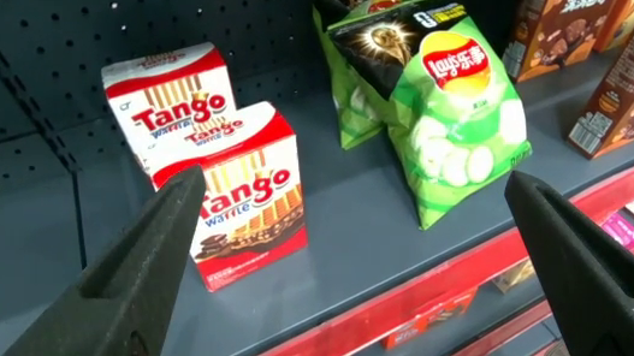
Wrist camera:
- Is the point at (344, 225) less than 50 centimetres from the camera?
- Yes
- Estimate how far from the lens the point at (437, 340) is. I need it in centimeters. Reply in plain English.
- Looking through the camera, the point at (437, 340) is about 77.1 centimetres away.
- Would you say the point at (627, 288) sits under 20 centimetres away from the camera?
- Yes
